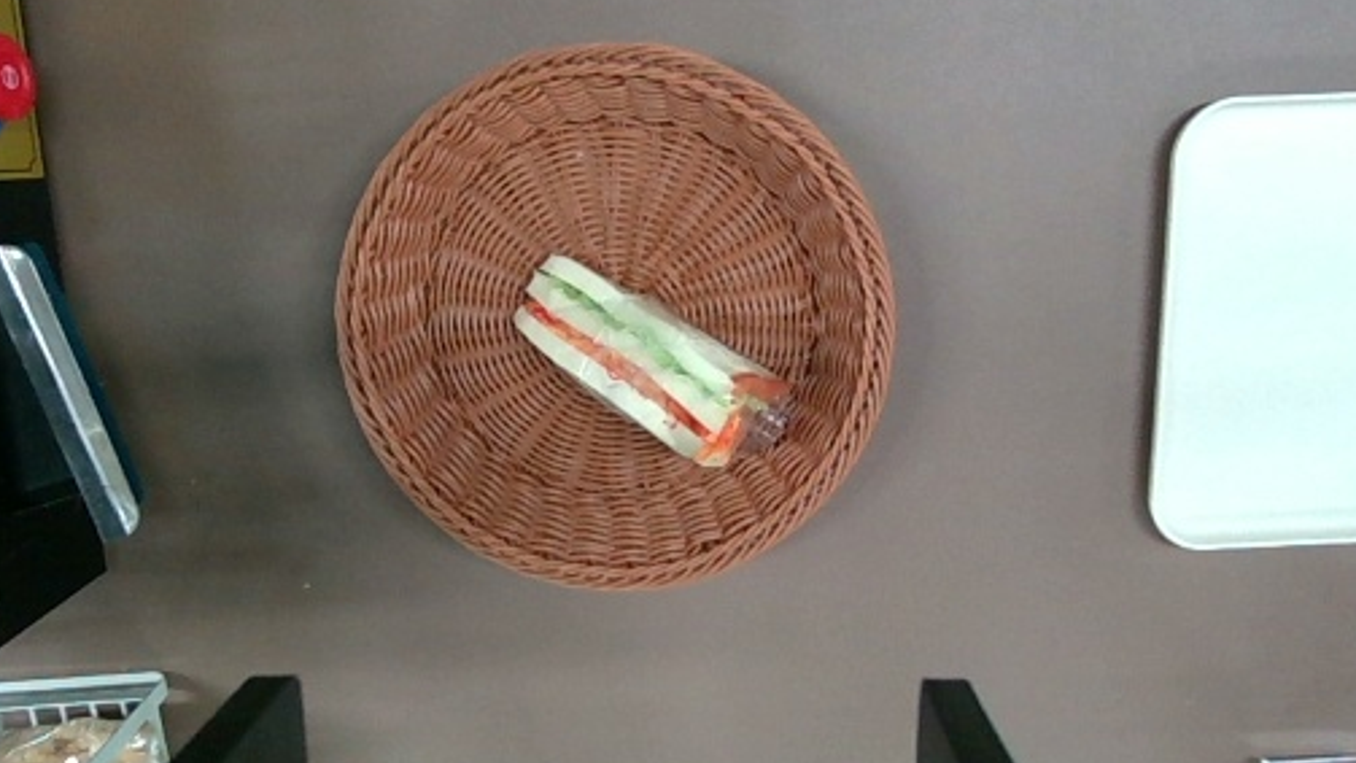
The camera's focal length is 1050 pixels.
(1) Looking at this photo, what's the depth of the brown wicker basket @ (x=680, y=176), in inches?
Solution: 22.3 inches.
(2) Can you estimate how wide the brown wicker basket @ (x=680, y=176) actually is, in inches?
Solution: 11.4 inches.
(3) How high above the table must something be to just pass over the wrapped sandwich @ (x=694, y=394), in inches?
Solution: 5.0 inches.
